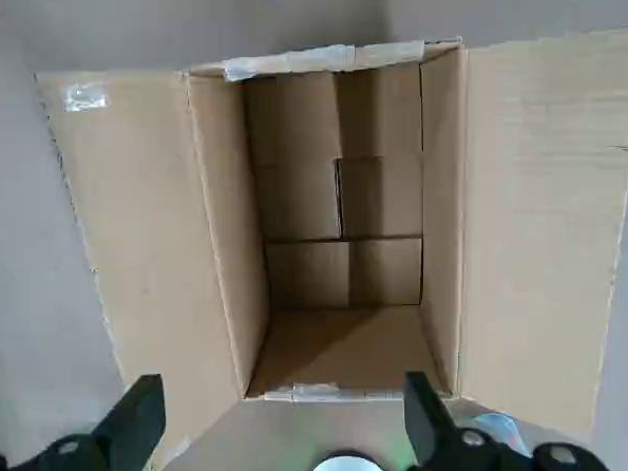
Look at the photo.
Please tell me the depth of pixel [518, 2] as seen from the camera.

around 0.477 m

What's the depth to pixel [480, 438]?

around 0.095 m

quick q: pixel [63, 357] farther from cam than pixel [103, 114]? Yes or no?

yes

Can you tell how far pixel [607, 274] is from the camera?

around 0.311 m

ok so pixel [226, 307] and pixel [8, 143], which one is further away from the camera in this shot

pixel [8, 143]

